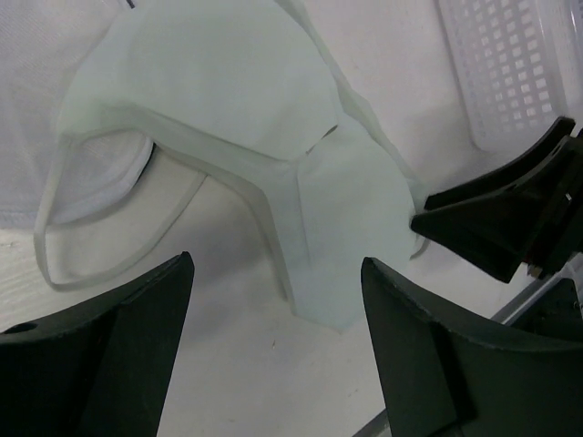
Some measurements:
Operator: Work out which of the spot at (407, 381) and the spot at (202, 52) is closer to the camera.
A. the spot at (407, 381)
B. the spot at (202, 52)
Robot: A.
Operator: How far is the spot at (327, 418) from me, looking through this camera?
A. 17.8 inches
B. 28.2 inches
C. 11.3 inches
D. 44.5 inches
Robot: C.
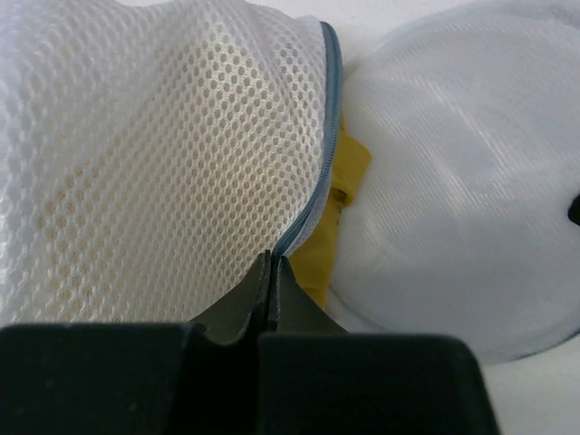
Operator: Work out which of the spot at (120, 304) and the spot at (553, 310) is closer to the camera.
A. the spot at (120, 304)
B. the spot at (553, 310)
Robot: A.
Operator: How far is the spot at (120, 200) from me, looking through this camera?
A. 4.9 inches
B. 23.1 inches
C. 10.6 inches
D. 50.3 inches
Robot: A.
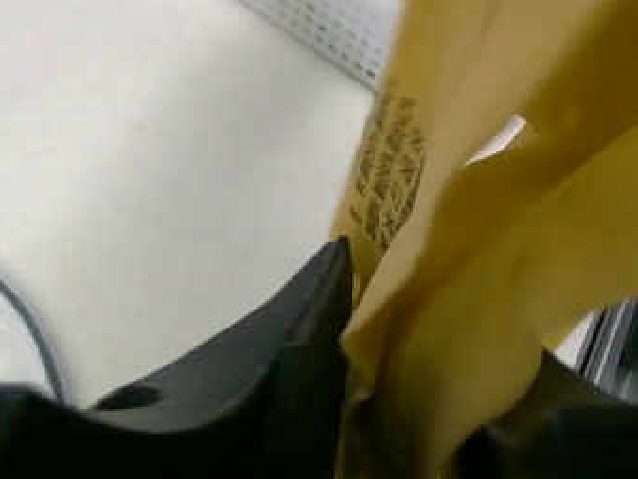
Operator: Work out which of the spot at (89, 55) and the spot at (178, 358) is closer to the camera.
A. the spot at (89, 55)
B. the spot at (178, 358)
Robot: B.
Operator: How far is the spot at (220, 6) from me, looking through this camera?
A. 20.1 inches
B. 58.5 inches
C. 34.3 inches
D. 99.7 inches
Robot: A.
